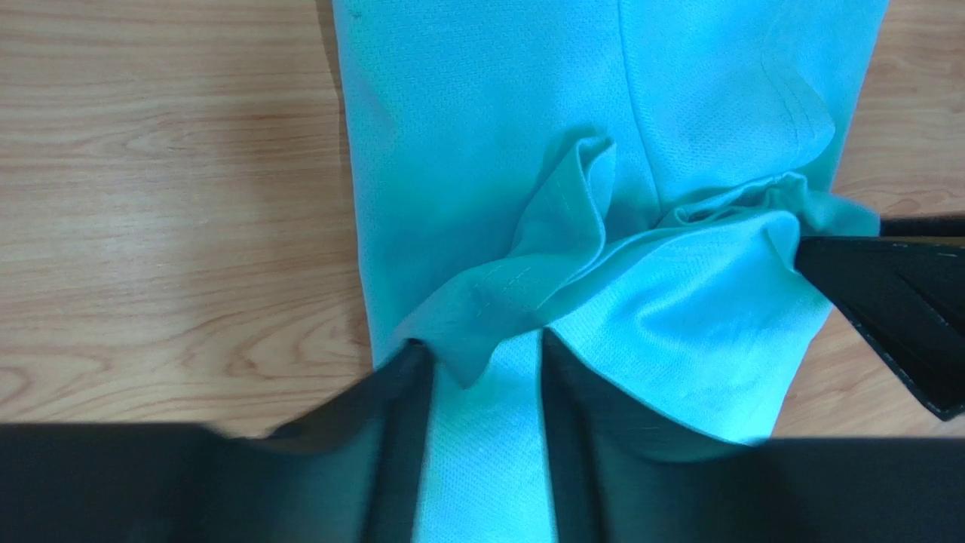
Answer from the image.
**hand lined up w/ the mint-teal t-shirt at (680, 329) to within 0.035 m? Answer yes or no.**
No.

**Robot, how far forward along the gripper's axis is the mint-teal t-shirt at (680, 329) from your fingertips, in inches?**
0.9

